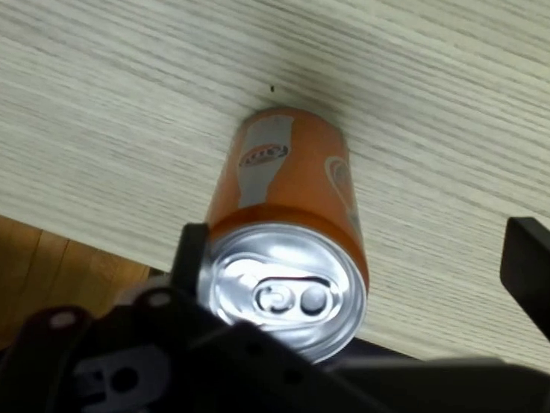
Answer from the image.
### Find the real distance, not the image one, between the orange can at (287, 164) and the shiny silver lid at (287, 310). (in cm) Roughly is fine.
5 cm

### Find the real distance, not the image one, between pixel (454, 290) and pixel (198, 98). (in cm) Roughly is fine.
16 cm

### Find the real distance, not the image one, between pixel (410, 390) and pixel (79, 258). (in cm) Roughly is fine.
119 cm

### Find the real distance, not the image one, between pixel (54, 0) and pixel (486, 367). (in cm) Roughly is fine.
22 cm

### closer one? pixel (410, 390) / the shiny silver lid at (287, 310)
Pixel (410, 390)

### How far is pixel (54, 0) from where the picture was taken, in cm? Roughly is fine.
23 cm

